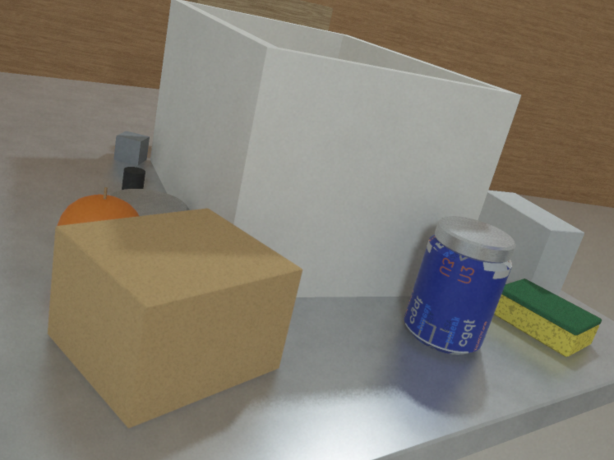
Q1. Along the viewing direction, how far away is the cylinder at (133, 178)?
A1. 69.1 cm

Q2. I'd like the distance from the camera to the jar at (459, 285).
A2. 50.1 cm

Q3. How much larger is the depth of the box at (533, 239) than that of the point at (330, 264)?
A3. 9.6 cm

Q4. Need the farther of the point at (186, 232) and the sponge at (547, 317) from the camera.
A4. the sponge at (547, 317)

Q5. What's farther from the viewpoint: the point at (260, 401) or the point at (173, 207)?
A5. the point at (173, 207)

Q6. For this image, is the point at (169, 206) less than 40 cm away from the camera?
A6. no

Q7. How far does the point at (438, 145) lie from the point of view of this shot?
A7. 55.3 cm

